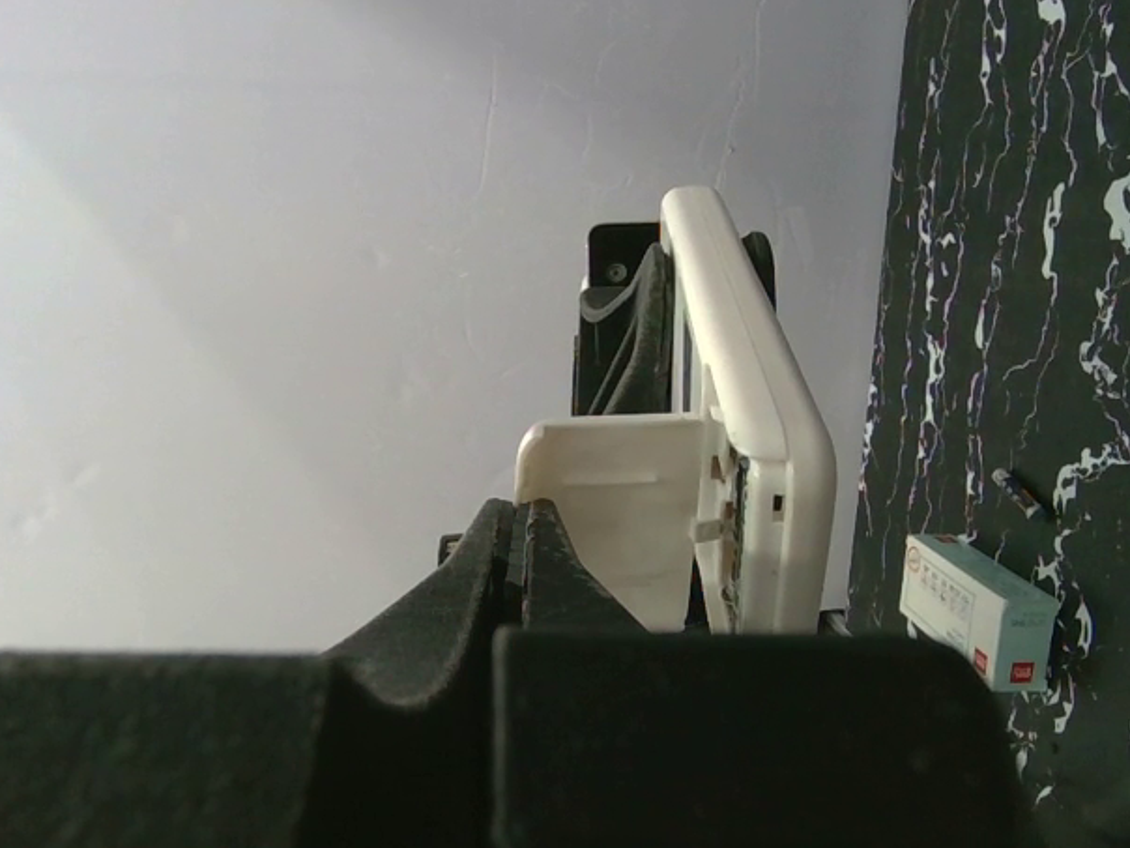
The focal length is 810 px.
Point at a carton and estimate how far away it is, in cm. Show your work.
Pixel: (977, 609)
Opposite edges: (904, 563), (1048, 660)
Size in the image = √((1048 − 904)² + (660 − 563)²) = 174 px
Actual size ≈ 11.1 cm
Distance from the camera = focal length × actual size / size in the image = 810 × 11.1 / 174 = 51.7 cm
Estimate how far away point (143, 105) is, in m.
0.624
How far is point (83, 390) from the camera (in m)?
0.670
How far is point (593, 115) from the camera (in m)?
0.644
